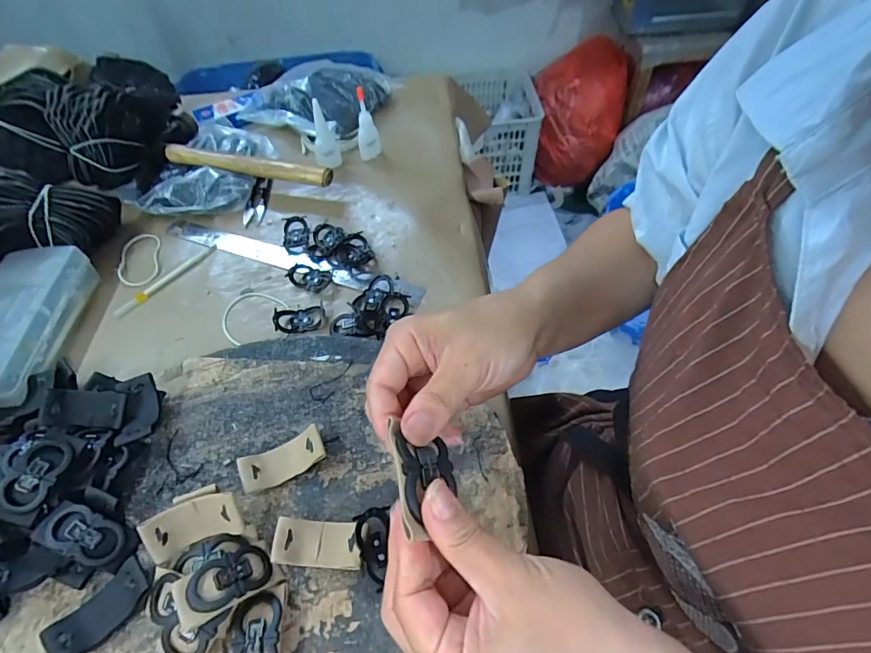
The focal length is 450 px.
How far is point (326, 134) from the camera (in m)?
0.544
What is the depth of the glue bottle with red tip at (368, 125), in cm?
56.8
